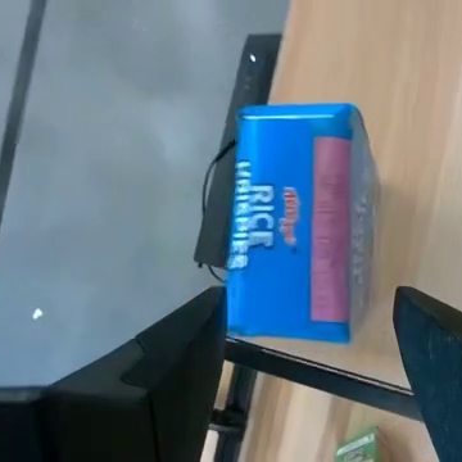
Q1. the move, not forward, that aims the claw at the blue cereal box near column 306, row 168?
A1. 0.002 m left, 0.032 m up

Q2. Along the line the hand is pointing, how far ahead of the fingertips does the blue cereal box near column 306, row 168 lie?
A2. about 0.023 m

